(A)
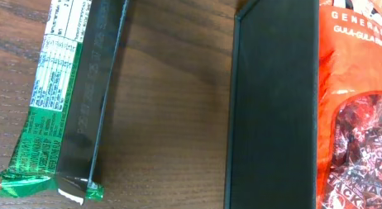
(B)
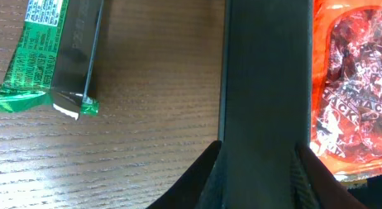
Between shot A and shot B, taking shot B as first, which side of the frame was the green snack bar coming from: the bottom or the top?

the top

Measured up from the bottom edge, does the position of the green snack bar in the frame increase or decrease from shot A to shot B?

increase

